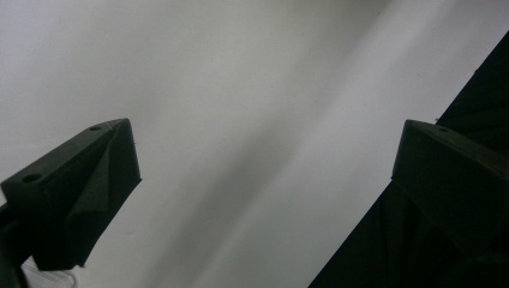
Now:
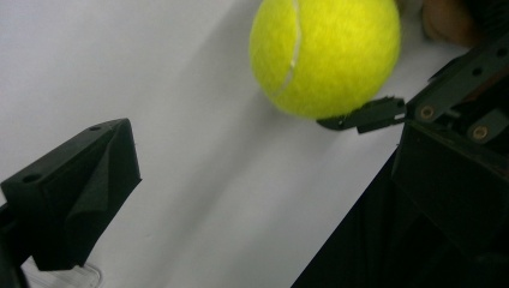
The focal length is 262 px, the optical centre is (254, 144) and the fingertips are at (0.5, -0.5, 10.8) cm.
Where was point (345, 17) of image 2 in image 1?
out of view
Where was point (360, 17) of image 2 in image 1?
out of view
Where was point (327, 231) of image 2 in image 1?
[345, 229]
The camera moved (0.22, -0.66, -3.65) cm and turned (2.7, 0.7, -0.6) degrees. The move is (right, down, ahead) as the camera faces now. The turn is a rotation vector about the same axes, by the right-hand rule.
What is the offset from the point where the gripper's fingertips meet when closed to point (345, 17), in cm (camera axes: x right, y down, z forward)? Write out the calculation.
Match in image 1: out of view, so can't triangulate
Depth ≈ 9.4 cm
Right of the camera = (x - centre x) * depth / focal length = (345 - 254) * 9.4 / 262 = 3.3 cm
Down from the camera = (y - centre y) * depth / focal length = (17 - 144) * 9.4 / 262 = -4.6 cm
Offset = (right, down, depth) - fingertips = (3.3, -4.6, 9.4) - (0.5, -0.5, 10.8) = (2.8, -4.1, -1.4) cm
Between the fingers? no
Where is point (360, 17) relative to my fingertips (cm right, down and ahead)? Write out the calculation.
Match in image 1: out of view, so can't triangulate
Depth ≈ 9.5 cm
Right of the camera = (x - centre x) * depth / focal length = (360 - 254) * 9.5 / 262 = 3.8 cm
Down from the camera = (y - centre y) * depth / focal length = (17 - 144) * 9.5 / 262 = -4.6 cm
Offset = (right, down, depth) - fingertips = (3.8, -4.6, 9.5) - (0.5, -0.5, 10.8) = (3.3, -4.1, -1.3) cm
Between the fingers? no
